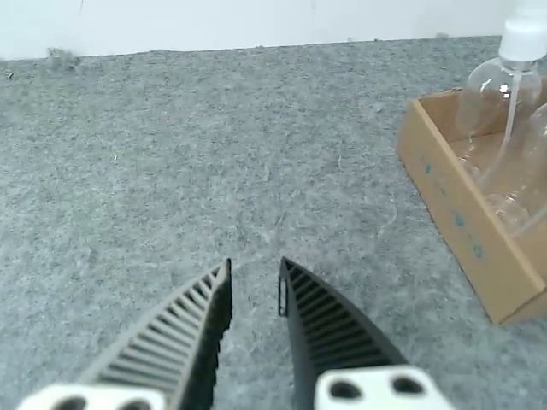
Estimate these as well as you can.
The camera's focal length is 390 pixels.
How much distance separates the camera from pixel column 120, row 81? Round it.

~0.35 m

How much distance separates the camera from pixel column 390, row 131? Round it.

~0.30 m

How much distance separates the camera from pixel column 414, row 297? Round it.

~0.23 m

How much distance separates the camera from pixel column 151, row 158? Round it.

~0.29 m

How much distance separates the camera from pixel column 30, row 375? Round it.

~0.21 m

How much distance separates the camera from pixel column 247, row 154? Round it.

~0.29 m

